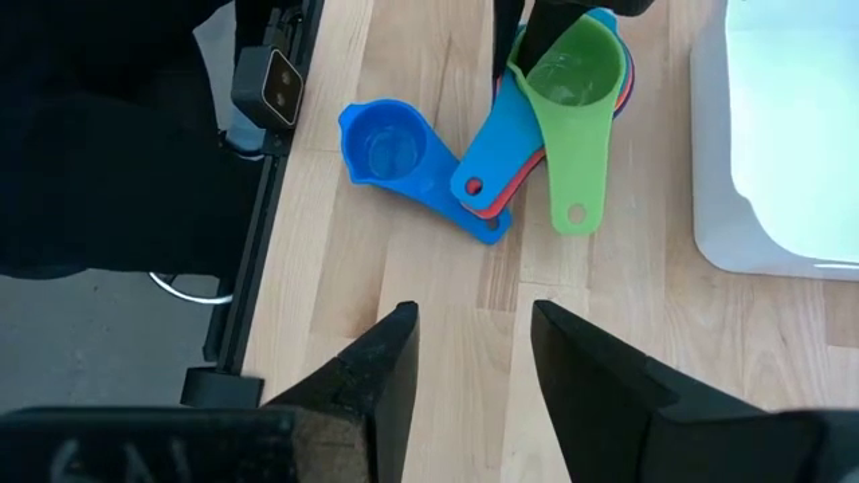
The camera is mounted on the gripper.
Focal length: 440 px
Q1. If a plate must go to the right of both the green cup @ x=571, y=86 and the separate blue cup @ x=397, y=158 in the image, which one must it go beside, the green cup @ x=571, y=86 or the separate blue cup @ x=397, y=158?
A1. The green cup.

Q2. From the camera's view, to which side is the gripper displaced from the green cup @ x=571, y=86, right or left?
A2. Left.

